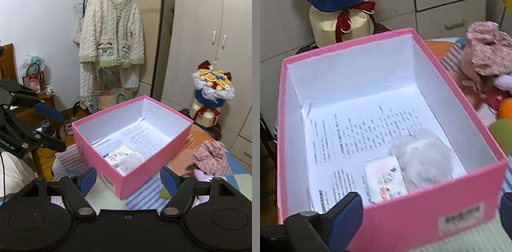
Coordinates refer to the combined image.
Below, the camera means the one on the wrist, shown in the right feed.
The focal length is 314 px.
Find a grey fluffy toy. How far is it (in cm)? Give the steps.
Pixel: (425, 160)
Endpoints: (400, 167), (449, 148)
Span in pixels = √((449 - 400)² + (167 - 148)²) = 53 px
Physical span ≈ 6.2 cm
Depth = focal length · physical span / span in pixels = 314 · 6.2 / 53 = 36.7 cm
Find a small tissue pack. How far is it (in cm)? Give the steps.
Pixel: (385, 179)
Endpoints: (367, 184), (402, 174)
Span in pixels = √((402 - 367)² + (184 - 174)²) = 36 px
Physical span ≈ 4.4 cm
Depth = focal length · physical span / span in pixels = 314 · 4.4 / 36 = 38.4 cm
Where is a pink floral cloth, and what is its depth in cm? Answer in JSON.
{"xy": [488, 49], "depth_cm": 42.3}
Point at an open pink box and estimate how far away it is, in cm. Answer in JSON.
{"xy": [433, 202], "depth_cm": 26.2}
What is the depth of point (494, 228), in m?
0.334
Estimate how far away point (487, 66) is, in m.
0.426
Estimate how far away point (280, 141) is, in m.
0.299
